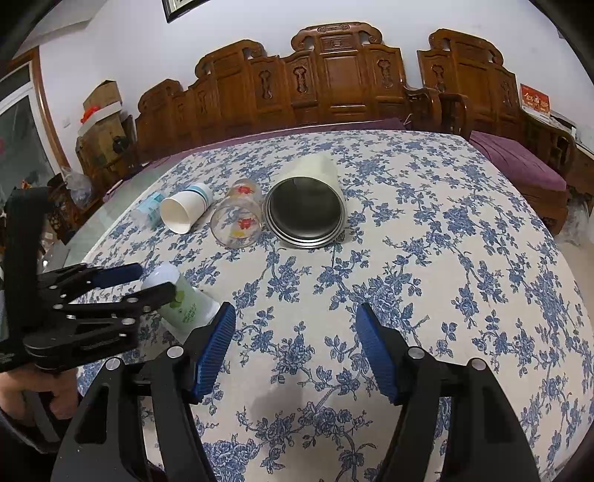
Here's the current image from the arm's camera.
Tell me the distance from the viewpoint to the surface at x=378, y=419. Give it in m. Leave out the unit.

0.126

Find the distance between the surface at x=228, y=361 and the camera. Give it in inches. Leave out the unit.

7.3

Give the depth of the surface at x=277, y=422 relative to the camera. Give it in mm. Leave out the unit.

139

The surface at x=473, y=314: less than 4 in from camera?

no

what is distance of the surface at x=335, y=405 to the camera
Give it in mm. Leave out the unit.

143

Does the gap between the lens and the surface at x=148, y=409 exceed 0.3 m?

no

